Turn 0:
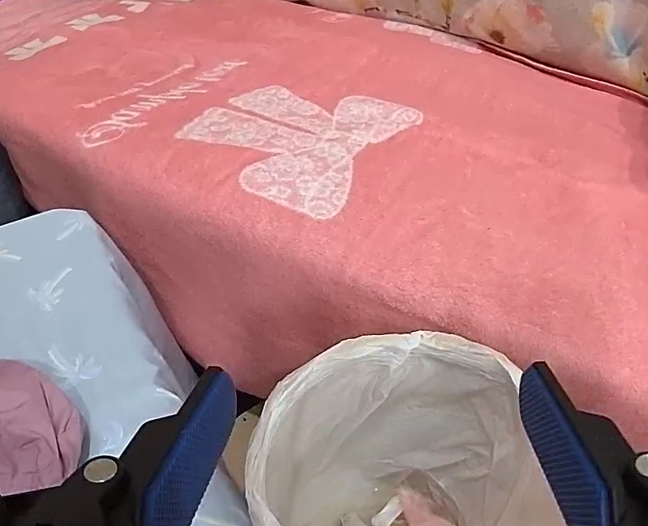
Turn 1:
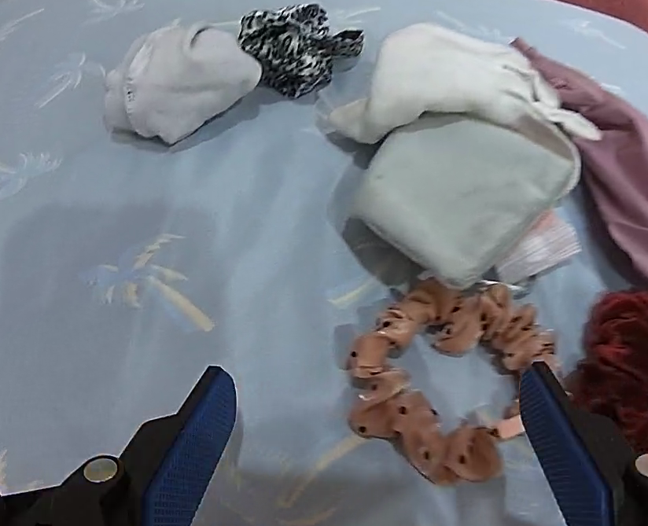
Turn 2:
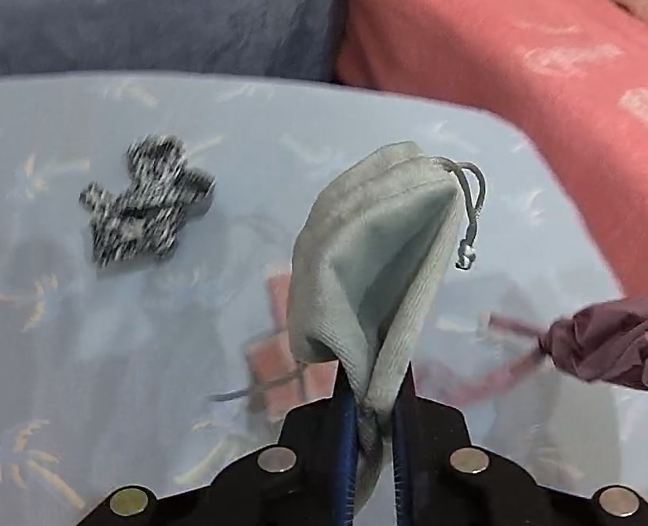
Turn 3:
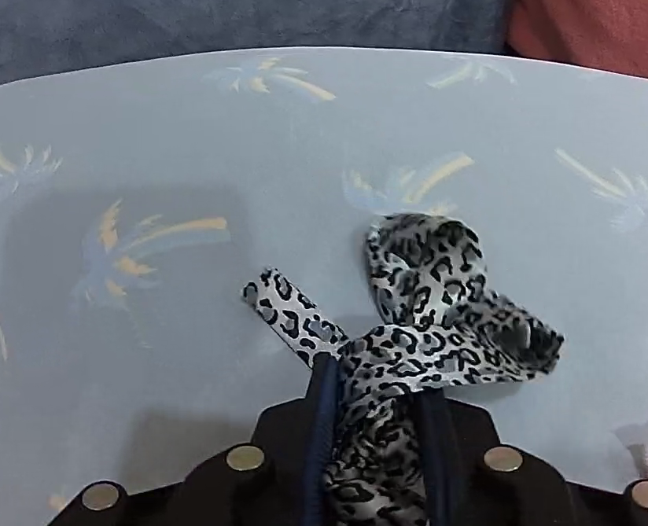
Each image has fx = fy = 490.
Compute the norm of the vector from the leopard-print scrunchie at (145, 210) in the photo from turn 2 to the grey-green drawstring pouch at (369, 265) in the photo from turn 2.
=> I'd say 161 mm.
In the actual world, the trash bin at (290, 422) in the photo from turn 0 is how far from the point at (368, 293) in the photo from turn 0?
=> ~125 mm
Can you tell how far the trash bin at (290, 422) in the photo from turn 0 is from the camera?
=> Looks like 336 mm.
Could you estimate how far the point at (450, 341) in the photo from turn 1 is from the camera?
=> 161 mm.
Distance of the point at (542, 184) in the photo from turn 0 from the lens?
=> Roughly 510 mm from the viewpoint.
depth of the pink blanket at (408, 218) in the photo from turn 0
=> 447 mm, roughly.
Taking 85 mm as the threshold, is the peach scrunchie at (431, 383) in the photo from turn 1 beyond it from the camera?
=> Yes
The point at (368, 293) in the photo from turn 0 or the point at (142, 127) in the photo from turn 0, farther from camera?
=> The point at (142, 127) in the photo from turn 0 is further.
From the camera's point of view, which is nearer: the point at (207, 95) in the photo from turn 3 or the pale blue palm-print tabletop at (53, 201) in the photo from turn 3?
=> The pale blue palm-print tabletop at (53, 201) in the photo from turn 3 is the nearer one.
